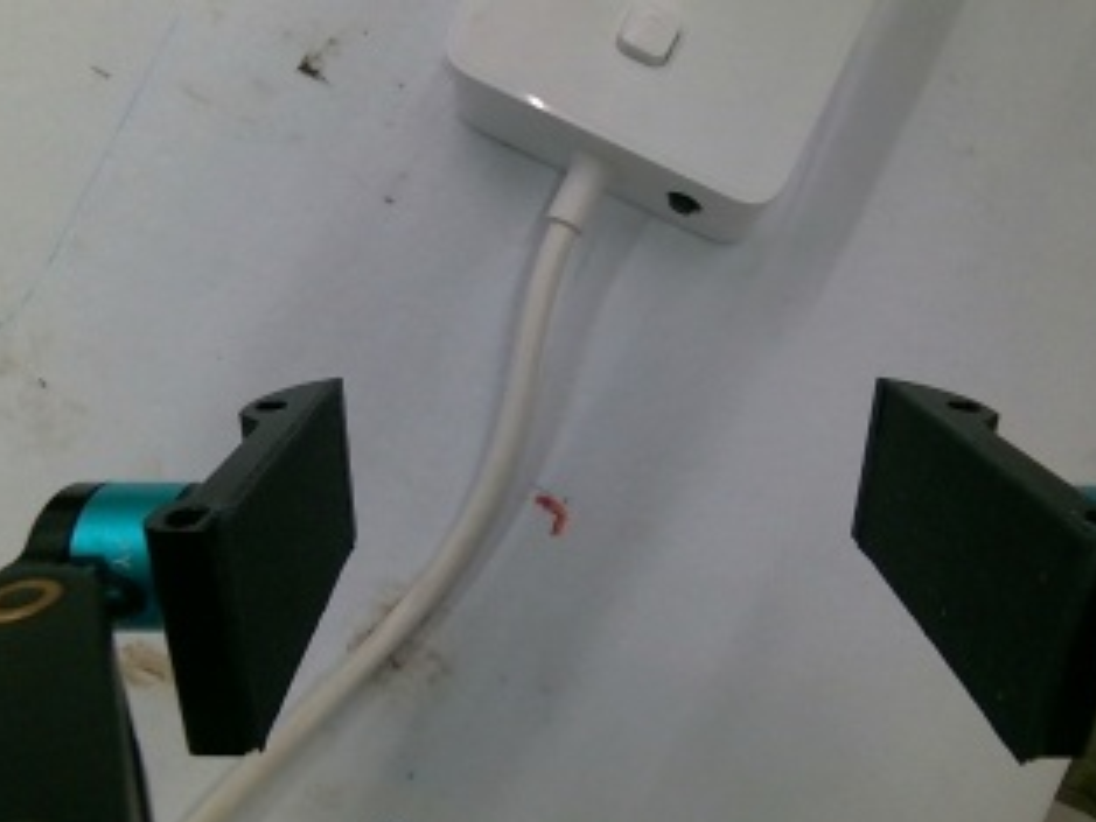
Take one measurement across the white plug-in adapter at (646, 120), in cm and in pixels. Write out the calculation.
Physical span: about 8.5 cm
Edge pixels: (467, 120), (814, 120)
Span in pixels = 814 - 467 = 347 px
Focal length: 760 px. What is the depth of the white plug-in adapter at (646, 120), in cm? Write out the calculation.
Depth = focal length * physical span / span in pixels = 760 * 8.5 / 347 = 18.6 cm
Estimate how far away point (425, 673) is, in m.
0.196
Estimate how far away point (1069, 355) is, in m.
0.196
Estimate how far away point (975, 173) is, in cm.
20.0
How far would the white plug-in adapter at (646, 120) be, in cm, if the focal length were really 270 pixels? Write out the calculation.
Depth = focal length * physical span / span in pixels = 270 * 8.5 / 347 = 6.6 cm
